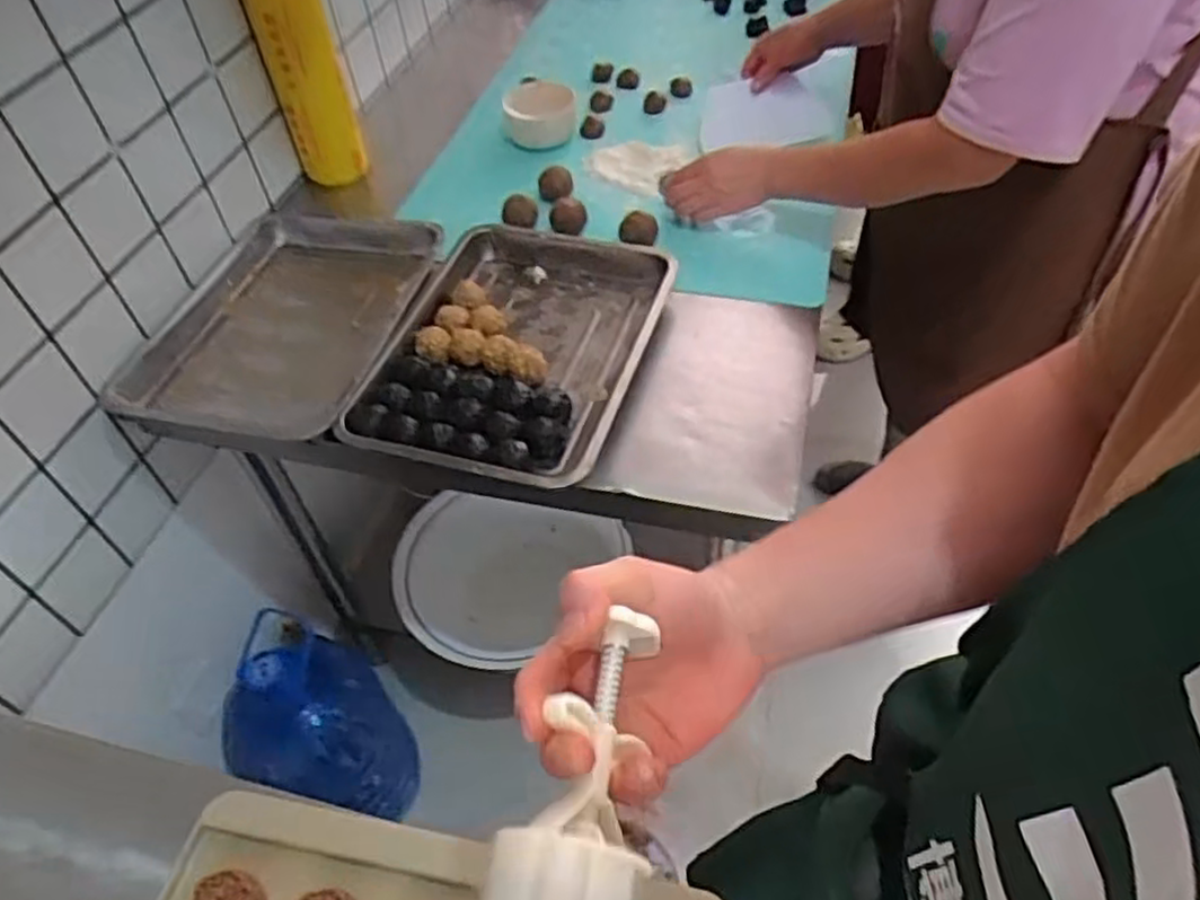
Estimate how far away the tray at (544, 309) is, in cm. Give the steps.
Endpoints: (334, 434), (674, 262)
True span: about 41.5 cm
Span in pixels = sqrt((674 - 334)^2 + (434 - 262)^2) = 381 px
Focal length: about 810 px
Depth = focal length * true span / span in pixels = 810 * 41.5 / 381 = 88.2 cm
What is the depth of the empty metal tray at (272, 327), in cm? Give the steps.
Endpoints: (106, 407), (441, 230)
True span: about 44.7 cm
Span in pixels = sqrt((441 - 106)^2 + (407 - 230)^2) = 379 px
Depth = focal length * true span / span in pixels = 810 * 44.7 / 379 = 95.5 cm
